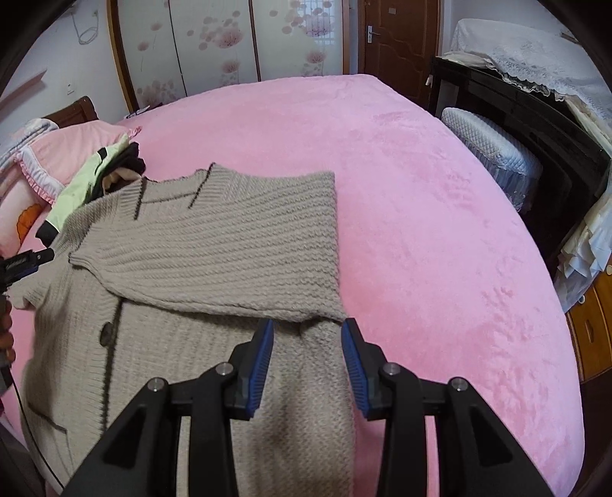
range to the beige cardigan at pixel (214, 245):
0.247 m.
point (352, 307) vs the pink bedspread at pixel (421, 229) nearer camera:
Point (352, 307).
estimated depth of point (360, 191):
0.294 m.
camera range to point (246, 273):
0.214 m.
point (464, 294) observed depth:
0.195 m.
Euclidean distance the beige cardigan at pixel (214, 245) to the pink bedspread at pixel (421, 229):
0.236 m.
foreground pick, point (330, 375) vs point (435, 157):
Point (330, 375).
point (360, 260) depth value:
0.227 m.
